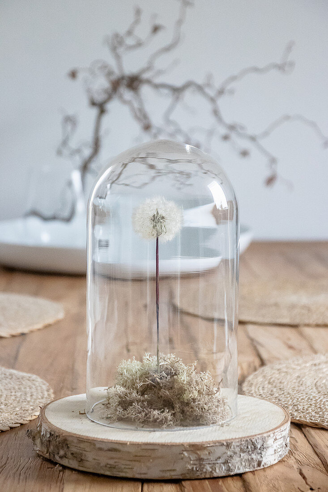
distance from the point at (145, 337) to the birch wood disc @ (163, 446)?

4.5 inches

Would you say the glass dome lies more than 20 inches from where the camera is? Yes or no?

yes

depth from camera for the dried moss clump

24.2 inches

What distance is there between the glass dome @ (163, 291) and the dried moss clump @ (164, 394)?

3.5 inches

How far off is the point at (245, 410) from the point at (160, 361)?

3.1 inches

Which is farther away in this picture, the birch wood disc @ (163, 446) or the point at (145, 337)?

the point at (145, 337)

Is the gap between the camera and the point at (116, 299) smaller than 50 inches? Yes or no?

yes

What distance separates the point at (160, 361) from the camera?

25.3 inches

